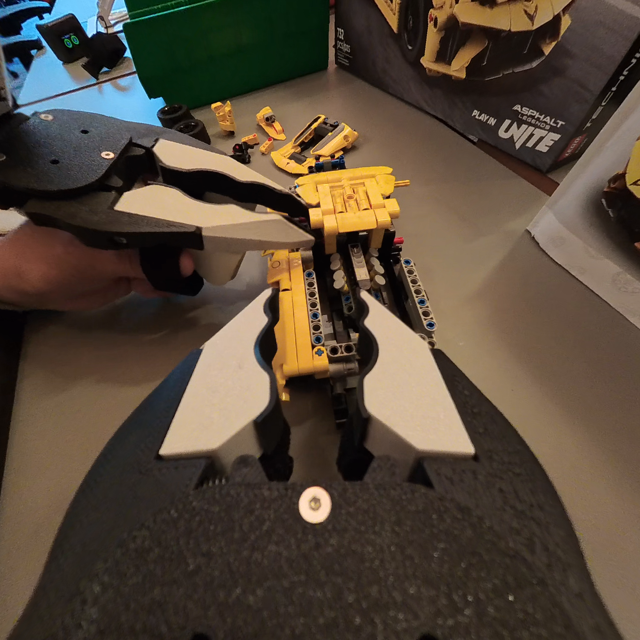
the spot at pixel (x=375, y=155) distance to camera - 12.3 inches
depth at the spot at pixel (x=588, y=384) - 6.6 inches
the spot at pixel (x=469, y=182) depth beyond the spot at pixel (x=486, y=491) - 8.6 inches
estimated depth of the spot at pixel (x=108, y=374) - 8.2 inches
lens-to-spot at pixel (x=161, y=40) distance - 13.5 inches
the spot at pixel (x=108, y=374) distance from the spot at pixel (x=375, y=155) - 13.5 inches
the spot at pixel (x=161, y=40) distance from the spot at pixel (x=622, y=543) - 24.5 inches
